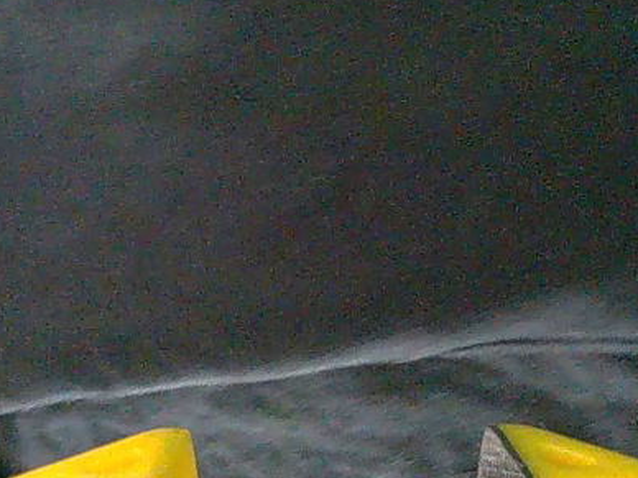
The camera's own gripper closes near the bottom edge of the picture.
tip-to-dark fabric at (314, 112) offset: 0 centimetres to the left, then 3 centimetres up, then 6 centimetres forward.
